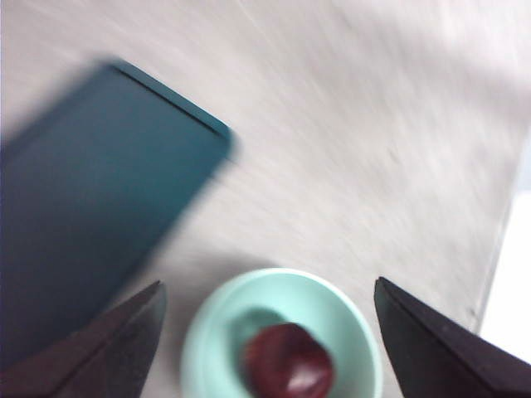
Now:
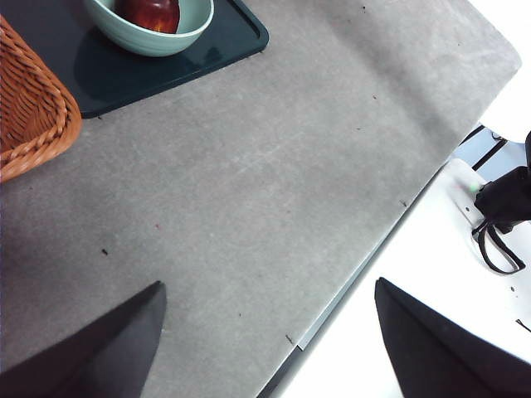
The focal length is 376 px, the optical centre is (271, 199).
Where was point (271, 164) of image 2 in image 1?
hidden
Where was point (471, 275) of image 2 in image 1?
out of view
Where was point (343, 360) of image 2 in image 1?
out of view
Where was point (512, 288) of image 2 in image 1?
out of view
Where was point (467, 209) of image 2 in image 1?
out of view
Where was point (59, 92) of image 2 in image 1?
out of view
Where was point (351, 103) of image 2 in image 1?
[365, 182]
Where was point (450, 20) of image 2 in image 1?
out of view
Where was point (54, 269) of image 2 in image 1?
out of view
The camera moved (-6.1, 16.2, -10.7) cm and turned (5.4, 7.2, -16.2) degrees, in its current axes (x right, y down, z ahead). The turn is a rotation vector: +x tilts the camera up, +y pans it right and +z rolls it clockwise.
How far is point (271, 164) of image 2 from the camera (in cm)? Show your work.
Same point in image 1: hidden, so can't triangulate
Estimated depth ≈ 38.4 cm
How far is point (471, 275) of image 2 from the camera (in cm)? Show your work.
Same point in image 1: out of view, so can't triangulate
Estimated depth ≈ 43.2 cm
